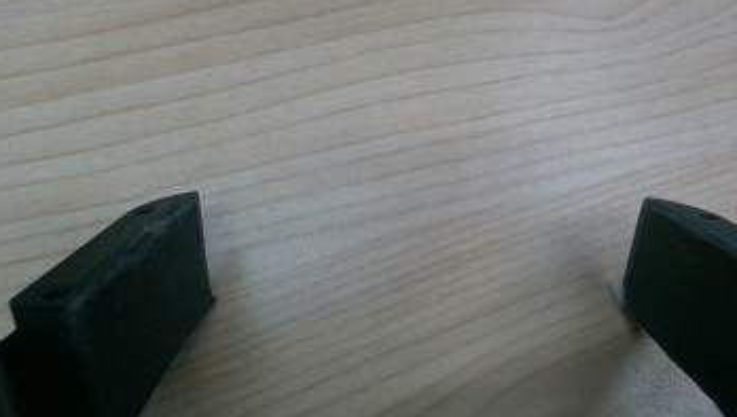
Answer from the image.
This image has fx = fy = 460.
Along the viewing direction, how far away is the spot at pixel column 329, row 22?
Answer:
13.0 centimetres
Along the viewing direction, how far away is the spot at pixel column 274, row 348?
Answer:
9.3 centimetres
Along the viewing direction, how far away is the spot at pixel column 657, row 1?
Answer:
13.5 centimetres
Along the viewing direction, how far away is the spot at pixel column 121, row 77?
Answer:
12.2 centimetres
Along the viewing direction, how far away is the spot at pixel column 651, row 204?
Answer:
8.1 centimetres
